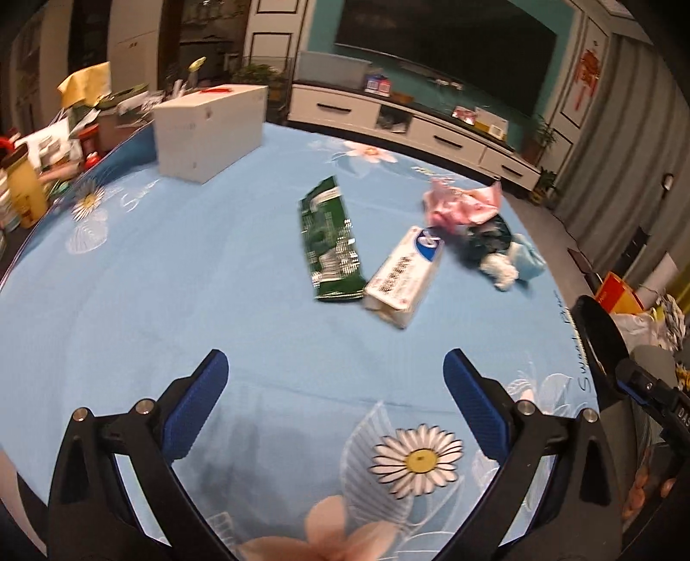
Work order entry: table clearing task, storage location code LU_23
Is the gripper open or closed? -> Open
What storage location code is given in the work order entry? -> The storage location code is LU_23.
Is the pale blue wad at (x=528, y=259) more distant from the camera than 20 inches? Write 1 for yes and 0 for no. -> 0
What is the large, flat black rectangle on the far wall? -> A television
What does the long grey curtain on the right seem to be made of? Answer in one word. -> Fabric
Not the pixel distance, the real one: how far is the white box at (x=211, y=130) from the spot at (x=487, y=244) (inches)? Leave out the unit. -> 15.5
